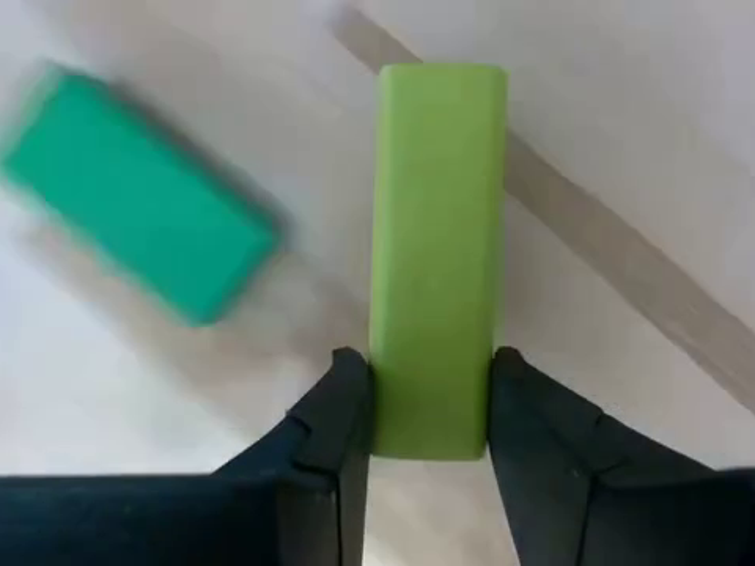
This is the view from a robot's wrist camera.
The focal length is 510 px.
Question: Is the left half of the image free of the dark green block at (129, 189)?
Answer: no

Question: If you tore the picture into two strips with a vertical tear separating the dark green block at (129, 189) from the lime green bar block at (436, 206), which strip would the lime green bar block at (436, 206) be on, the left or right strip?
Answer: right

